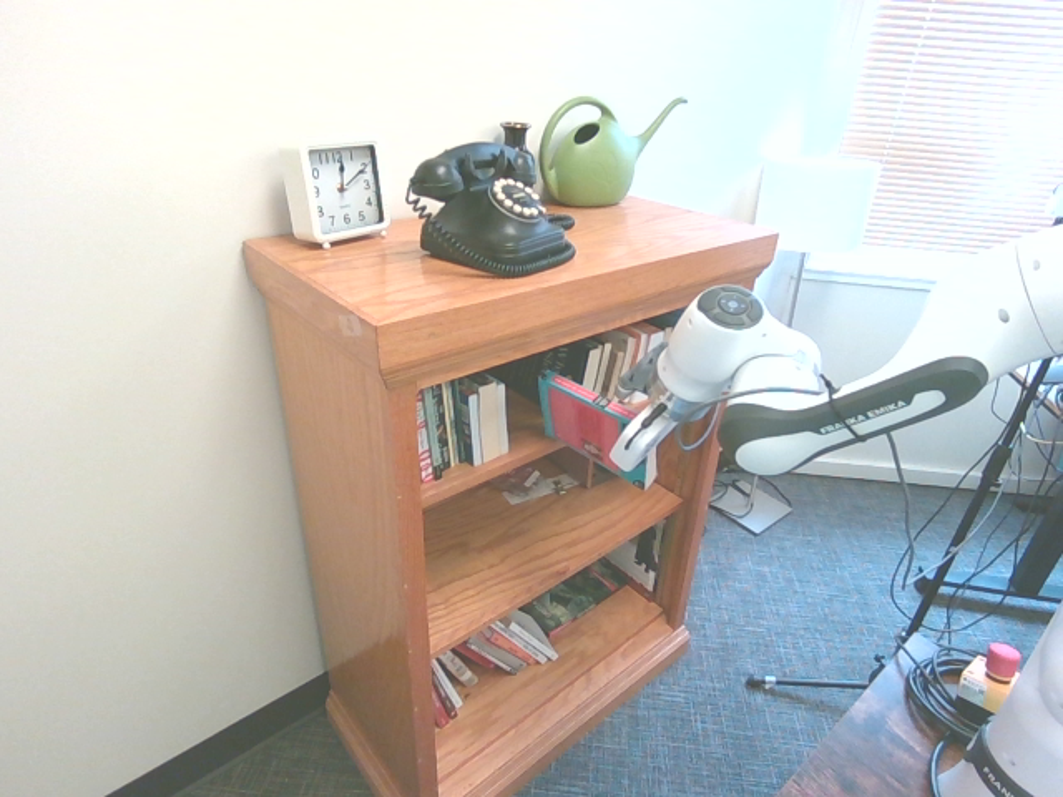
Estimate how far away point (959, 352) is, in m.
0.593
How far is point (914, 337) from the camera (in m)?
0.623
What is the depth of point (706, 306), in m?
0.732
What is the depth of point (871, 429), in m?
0.656
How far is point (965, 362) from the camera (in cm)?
59.1
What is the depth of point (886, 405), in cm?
63.0
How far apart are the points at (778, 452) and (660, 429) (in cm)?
17.2
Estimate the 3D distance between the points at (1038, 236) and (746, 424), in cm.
29.6
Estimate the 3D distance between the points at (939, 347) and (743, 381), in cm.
19.8
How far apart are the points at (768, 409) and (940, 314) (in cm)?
17.7
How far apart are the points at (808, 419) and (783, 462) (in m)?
0.060
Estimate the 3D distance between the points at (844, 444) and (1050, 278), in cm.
22.1
